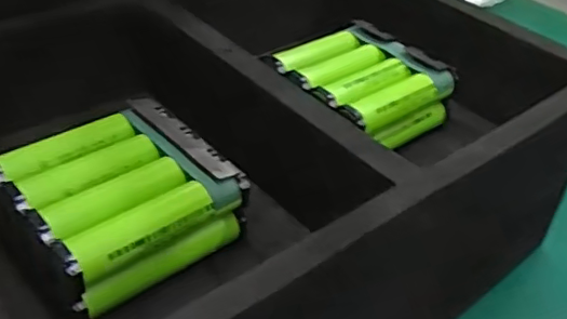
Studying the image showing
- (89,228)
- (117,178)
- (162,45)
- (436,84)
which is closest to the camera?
(89,228)

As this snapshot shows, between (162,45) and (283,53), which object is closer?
(162,45)

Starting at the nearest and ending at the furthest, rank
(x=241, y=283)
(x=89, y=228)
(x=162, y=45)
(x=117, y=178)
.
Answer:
(x=241, y=283)
(x=89, y=228)
(x=117, y=178)
(x=162, y=45)

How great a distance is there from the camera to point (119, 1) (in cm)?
58.6

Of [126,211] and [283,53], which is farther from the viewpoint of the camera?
[283,53]

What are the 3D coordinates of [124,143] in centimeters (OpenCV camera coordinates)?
(-12.2, -1.3, 49.9)

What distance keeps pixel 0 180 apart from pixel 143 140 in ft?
0.345

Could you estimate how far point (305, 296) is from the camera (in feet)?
1.230

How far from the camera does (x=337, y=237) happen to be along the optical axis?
388mm

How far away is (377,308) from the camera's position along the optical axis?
44.2 cm

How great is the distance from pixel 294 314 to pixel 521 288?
0.450 metres

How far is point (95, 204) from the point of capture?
44.8 cm

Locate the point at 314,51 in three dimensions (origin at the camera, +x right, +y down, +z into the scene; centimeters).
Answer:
(3.2, -10.9, 65.3)

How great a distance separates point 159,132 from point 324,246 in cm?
18.8

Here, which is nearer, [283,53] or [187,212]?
[187,212]

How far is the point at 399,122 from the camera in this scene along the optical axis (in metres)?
0.614

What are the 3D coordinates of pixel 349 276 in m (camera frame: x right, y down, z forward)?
(0.040, 0.072, 0.399)

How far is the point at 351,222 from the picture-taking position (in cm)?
39.8

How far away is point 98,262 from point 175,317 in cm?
10.3

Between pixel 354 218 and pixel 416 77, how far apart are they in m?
0.268

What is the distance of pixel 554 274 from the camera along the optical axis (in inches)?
30.29

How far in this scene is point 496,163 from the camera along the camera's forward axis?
0.470 meters

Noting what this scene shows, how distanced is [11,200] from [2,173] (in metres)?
0.025
